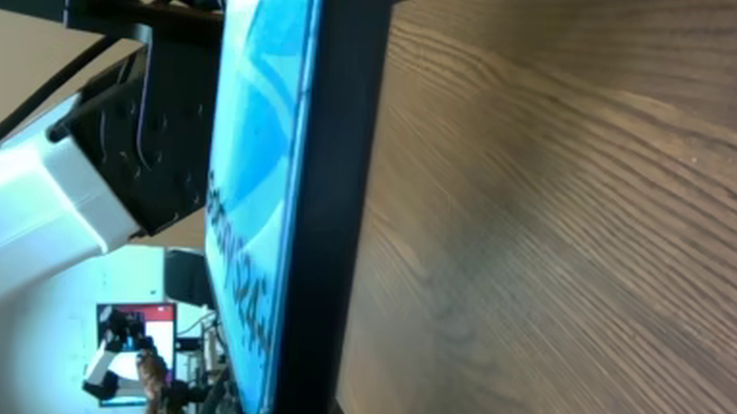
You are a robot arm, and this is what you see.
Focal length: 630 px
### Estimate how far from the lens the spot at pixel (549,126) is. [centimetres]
approximately 31.2 centimetres

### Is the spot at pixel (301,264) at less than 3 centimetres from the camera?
no

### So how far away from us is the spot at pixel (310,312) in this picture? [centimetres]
approximately 6.3 centimetres

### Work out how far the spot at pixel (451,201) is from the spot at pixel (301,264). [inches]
approximately 14.2 inches

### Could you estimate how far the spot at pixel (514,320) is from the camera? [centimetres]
approximately 34.3 centimetres

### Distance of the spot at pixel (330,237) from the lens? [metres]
approximately 0.060 metres

